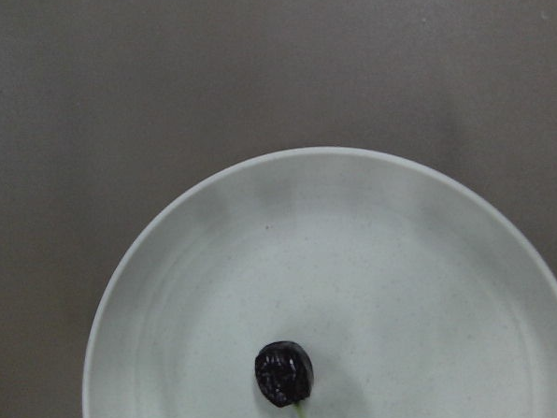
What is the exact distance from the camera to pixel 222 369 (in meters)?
0.20

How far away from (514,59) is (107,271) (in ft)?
0.72

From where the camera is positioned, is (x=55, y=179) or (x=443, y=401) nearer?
(x=443, y=401)

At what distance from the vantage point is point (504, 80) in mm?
196

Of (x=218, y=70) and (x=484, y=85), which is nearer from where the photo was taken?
(x=484, y=85)

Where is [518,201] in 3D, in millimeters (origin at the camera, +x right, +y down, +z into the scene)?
(106, -3, 190)

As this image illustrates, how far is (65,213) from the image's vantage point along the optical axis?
0.22 metres

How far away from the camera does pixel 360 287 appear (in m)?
0.19

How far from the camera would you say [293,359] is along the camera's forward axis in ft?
0.60

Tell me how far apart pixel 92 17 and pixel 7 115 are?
0.07 m

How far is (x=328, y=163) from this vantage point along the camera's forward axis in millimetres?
177

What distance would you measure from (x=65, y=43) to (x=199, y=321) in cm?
16.4

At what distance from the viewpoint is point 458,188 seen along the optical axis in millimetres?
164

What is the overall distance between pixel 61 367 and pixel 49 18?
0.18m

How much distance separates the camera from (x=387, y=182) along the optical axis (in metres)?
0.18

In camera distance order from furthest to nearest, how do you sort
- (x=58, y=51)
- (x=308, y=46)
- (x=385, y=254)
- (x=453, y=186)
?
(x=58, y=51) → (x=308, y=46) → (x=385, y=254) → (x=453, y=186)

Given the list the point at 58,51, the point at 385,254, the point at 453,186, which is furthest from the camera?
the point at 58,51

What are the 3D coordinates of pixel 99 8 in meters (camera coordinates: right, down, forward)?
(-0.095, -0.107, 0.232)

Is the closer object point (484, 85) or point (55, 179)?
point (484, 85)

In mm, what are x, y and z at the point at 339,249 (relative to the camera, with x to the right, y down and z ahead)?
(27, 18, 193)

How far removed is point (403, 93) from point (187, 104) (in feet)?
0.35

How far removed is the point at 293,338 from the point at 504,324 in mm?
88

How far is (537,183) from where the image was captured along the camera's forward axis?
0.621ft
